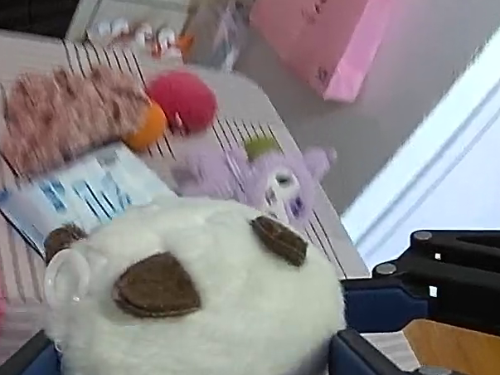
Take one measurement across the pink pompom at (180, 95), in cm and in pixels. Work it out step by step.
Physical size ≈ 5.8 cm
Edges: (165, 74), (205, 128)
Size in pixels = √((205 − 165)² + (128 − 74)²) = 67 px
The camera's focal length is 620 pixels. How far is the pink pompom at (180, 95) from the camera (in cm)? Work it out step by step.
Distance from the camera = focal length × physical size ÷ size in pixels = 620 × 5.8 ÷ 67 = 53.7 cm
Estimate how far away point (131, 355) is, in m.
0.135
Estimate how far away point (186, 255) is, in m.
0.146
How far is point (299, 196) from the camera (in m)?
0.469
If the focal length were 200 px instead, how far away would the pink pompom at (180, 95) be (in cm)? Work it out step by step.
Distance from the camera = focal length × physical size ÷ size in pixels = 200 × 5.8 ÷ 67 = 17.3 cm
